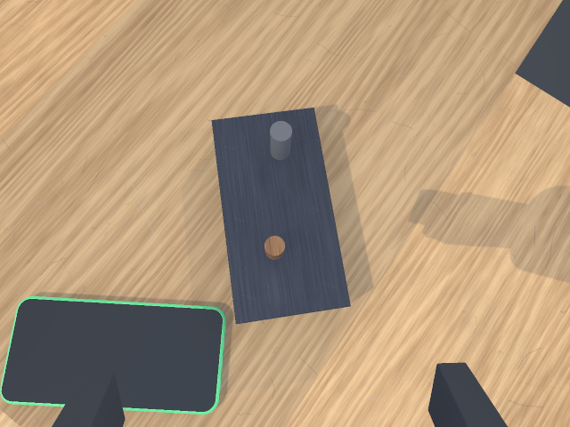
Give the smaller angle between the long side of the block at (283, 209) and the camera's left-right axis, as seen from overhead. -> 81°
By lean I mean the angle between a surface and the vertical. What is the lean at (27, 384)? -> 90°
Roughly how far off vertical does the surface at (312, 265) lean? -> 90°
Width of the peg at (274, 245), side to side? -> 0.5 inches
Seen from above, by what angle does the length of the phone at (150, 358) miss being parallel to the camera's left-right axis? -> 3°
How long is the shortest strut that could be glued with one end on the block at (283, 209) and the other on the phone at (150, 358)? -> 0.3 inches
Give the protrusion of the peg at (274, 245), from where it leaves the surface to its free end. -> 0.7 inches
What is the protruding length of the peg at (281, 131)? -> 1.4 inches
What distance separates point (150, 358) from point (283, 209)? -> 5.7 inches
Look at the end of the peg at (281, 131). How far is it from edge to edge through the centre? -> 0.6 inches
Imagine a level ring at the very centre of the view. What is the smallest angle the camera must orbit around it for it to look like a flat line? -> 76°
